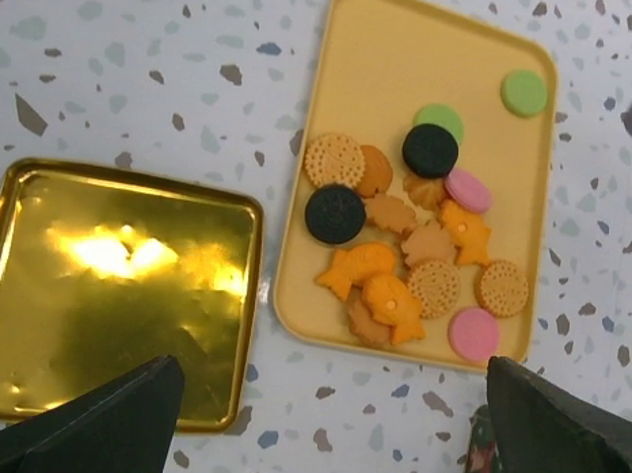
If arms enter from the left and right edges of the photo and the nearer arm always does the grasp, should the right arm take the yellow tray at x=113, y=269?
Answer: no
To push the yellow tray at x=113, y=269 off the nearer of the photo's left and right edges, which side of it do I poke, left or right?
Answer: right
